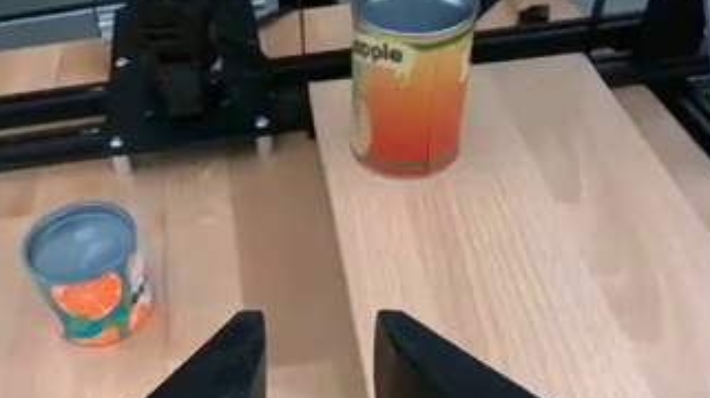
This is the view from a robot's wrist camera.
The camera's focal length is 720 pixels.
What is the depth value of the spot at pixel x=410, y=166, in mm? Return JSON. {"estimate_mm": 433}
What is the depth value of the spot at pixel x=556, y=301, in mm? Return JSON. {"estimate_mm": 375}
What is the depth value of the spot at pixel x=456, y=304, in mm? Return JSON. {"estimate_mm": 372}
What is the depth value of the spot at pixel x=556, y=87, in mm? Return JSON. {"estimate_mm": 507}
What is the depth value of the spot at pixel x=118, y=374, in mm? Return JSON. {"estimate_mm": 383}
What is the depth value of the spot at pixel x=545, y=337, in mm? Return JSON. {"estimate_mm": 359}
